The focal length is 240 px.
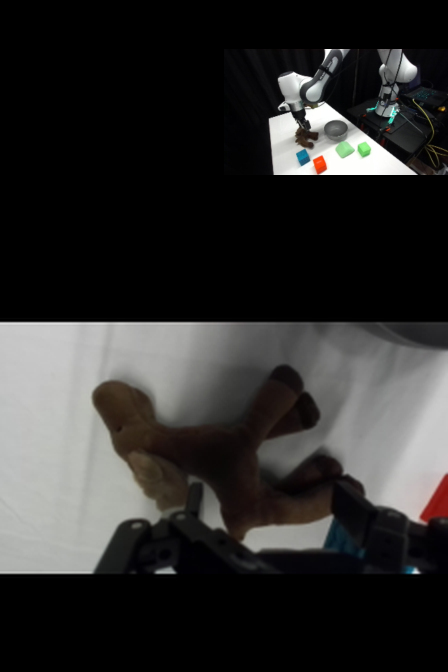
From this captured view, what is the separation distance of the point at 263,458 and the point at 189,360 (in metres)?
0.12

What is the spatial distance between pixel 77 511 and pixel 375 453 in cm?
31.6

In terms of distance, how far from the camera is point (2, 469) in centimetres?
24.4

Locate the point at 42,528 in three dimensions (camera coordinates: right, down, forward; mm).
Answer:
(-199, 86, 265)

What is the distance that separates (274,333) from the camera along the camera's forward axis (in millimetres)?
211

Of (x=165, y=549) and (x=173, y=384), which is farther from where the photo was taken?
(x=173, y=384)

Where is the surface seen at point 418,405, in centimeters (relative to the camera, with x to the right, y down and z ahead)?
(18.5, -4.4, 23.0)

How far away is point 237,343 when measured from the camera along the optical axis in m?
0.21

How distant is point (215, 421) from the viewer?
0.23 metres

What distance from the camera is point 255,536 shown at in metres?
0.27

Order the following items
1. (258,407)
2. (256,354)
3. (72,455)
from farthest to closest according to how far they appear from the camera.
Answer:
(72,455), (256,354), (258,407)

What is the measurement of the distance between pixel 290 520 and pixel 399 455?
138 mm

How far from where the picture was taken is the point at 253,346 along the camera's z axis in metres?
0.21

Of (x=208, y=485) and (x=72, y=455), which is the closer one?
(x=208, y=485)

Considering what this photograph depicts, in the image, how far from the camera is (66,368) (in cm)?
21.8

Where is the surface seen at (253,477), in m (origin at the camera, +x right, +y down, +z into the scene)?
(0.023, 0.021, 0.194)

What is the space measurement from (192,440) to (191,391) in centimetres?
6.2

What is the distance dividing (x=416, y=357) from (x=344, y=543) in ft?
0.61

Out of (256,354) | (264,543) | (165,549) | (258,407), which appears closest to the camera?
(165,549)

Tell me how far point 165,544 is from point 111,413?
0.13 metres

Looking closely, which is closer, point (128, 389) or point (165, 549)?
point (165, 549)

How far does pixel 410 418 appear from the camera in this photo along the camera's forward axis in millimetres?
234

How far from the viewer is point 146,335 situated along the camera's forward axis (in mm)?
210
